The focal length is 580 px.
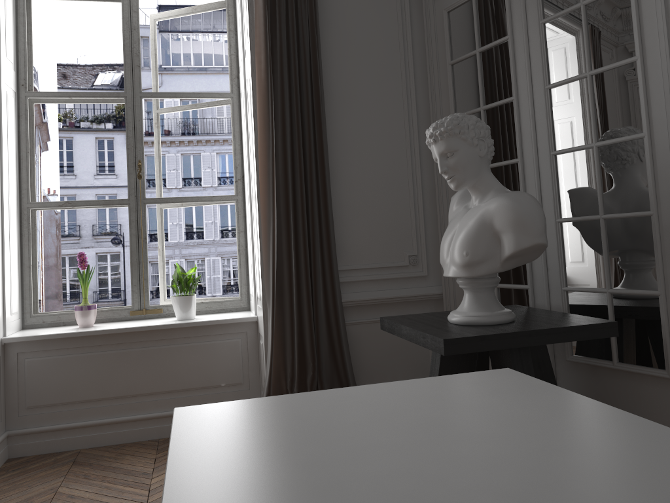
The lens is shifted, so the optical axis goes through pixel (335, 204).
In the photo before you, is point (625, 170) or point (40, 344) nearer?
point (625, 170)

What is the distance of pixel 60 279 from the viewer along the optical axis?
20.7ft

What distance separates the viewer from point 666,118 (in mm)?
2372

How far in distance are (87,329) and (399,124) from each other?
2303 millimetres

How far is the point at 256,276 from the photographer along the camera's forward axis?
12.1 feet

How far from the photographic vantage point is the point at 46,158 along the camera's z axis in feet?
20.9

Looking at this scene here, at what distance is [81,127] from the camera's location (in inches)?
258

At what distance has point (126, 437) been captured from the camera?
3480 millimetres

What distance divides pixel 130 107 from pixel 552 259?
112 inches

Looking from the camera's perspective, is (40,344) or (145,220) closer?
(40,344)

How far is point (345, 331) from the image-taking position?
3444 millimetres

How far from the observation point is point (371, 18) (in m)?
3.72

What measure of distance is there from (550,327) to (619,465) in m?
1.41

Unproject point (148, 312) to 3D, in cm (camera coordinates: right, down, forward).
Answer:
(-124, 72, 387)

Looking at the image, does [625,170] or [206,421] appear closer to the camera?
[206,421]

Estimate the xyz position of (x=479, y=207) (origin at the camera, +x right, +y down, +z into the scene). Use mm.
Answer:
(612, 12, 2454)

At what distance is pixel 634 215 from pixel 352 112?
176cm

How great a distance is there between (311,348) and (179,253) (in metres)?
3.88

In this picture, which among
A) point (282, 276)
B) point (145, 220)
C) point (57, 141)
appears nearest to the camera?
point (282, 276)

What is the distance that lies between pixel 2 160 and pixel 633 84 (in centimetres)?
342

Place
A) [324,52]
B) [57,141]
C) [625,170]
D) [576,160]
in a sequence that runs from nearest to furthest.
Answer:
[625,170]
[576,160]
[324,52]
[57,141]

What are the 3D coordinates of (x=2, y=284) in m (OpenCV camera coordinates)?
(-1.96, 0.47, 3.41)

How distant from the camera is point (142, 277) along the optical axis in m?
3.88
